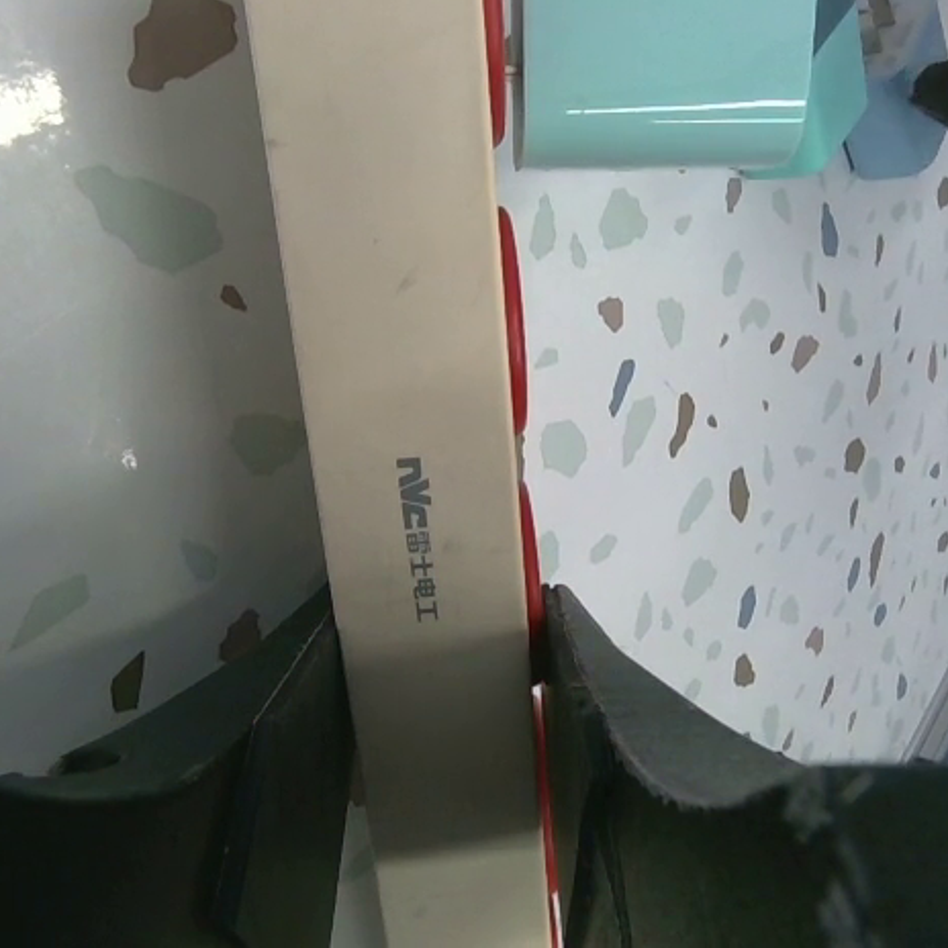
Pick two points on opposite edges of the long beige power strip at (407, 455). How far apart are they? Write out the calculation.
Real span ≈ 2.8 cm
Endpoints: (312, 463), (514, 448)
Span in the image = √((514 - 312)² + (463 - 448)²) = 203 px
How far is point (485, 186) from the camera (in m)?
0.100
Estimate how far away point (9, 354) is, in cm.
11.1
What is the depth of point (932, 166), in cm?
35.0
